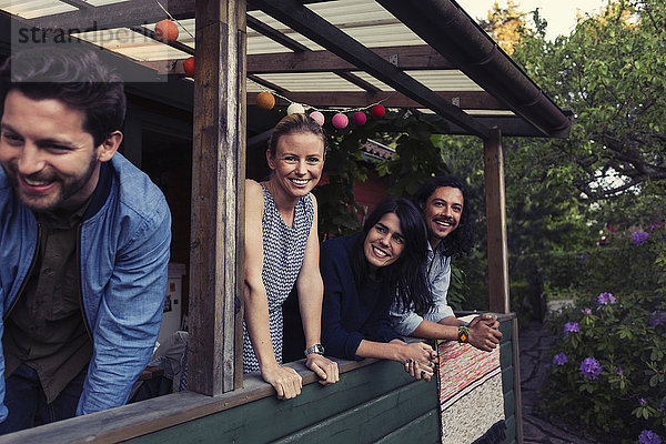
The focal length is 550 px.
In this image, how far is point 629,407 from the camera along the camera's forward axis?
569cm

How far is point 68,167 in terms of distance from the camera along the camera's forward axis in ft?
4.54

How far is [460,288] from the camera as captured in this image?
4.96 metres

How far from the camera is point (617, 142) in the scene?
8031mm

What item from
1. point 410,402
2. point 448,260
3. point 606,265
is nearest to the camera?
point 410,402

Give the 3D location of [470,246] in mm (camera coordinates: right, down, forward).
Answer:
(873, 159, 3477)

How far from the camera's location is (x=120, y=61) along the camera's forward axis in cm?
367

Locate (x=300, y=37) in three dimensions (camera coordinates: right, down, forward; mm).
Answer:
(-203, -1145, 3385)

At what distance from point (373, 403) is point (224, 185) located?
1.35 metres

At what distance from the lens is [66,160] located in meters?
1.38

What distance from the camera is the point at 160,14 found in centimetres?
237

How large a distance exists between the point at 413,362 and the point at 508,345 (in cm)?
248

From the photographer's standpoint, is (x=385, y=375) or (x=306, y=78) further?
(x=306, y=78)

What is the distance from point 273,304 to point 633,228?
8.80 metres

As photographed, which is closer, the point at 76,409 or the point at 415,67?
the point at 76,409

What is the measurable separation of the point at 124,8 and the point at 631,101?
24.0ft

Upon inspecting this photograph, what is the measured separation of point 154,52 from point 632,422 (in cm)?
565

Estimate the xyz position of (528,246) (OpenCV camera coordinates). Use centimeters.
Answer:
(406, 52, 1132)

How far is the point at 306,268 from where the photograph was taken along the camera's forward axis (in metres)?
2.33

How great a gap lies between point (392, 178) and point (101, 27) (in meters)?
2.97

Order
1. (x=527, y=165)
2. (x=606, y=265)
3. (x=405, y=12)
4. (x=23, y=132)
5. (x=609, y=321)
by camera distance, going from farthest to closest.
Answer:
(x=527, y=165) → (x=606, y=265) → (x=609, y=321) → (x=405, y=12) → (x=23, y=132)

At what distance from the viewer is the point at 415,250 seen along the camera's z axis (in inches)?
102

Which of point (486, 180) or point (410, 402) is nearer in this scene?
point (410, 402)
